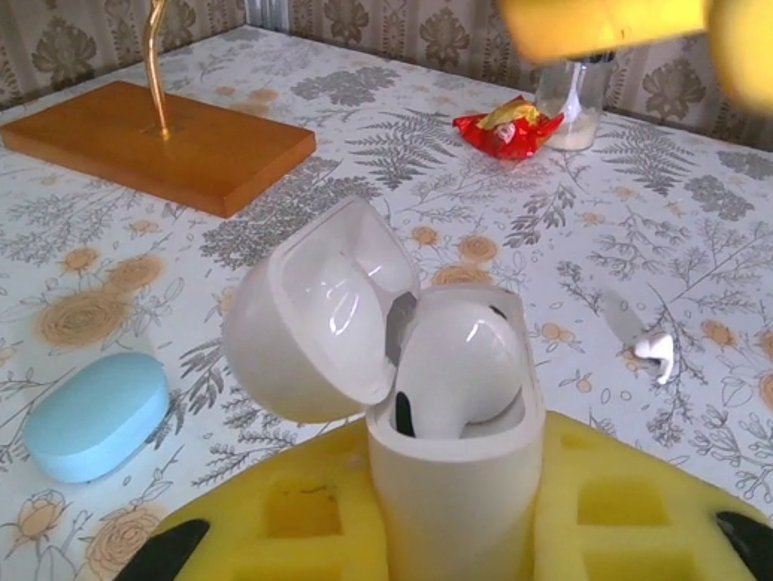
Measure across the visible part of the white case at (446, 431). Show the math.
Actual size ≈ 4.6 cm
Endpoints: (297, 232), (527, 539)
Size in pixels = √((527 − 297)² + (539 − 232)²) = 384 px
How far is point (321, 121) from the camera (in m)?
0.551
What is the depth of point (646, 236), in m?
0.443
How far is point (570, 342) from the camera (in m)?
0.343
